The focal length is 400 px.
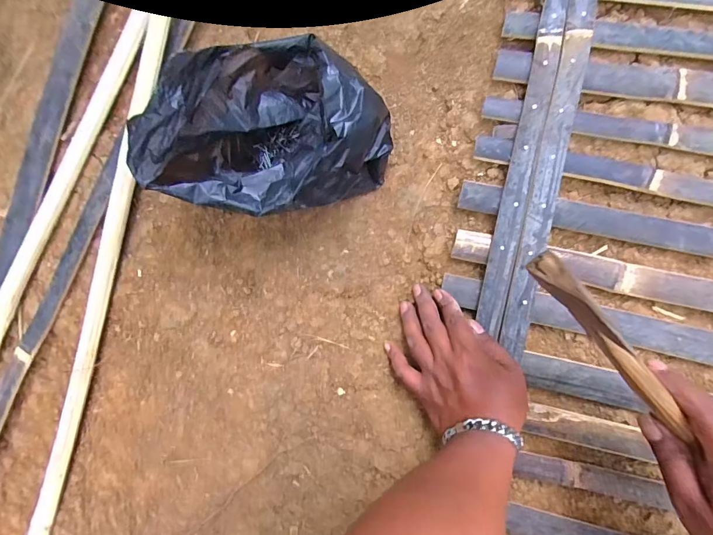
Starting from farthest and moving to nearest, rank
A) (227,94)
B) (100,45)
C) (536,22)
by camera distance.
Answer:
(100,45) → (536,22) → (227,94)

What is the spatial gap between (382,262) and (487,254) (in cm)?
11.5

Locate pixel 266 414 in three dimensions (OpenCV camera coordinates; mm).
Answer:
(-102, 167, 451)

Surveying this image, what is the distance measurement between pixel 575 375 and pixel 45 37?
72.5cm

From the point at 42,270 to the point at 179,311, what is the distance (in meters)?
0.172

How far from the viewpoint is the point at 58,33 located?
47.3 cm

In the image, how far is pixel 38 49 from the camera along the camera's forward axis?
1.589 ft

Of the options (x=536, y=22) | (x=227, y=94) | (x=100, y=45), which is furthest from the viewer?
(x=100, y=45)

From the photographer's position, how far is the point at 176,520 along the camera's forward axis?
45.2 cm

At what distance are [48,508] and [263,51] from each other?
559 mm

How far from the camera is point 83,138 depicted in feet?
1.520

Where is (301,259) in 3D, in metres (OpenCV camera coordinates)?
(-0.064, -0.009, 0.462)

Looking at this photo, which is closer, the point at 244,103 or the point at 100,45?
the point at 244,103

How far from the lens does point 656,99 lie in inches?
16.35

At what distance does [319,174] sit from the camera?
370 millimetres

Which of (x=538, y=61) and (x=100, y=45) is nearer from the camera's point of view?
(x=538, y=61)

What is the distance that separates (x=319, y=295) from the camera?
0.458m

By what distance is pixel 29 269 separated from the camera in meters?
0.464

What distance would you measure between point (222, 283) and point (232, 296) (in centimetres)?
1.9

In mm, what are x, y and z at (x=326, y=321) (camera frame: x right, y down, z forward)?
(-35, 62, 455)

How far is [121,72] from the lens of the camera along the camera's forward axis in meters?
0.459

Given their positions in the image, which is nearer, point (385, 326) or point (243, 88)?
point (243, 88)

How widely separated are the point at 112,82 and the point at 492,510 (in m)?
0.569
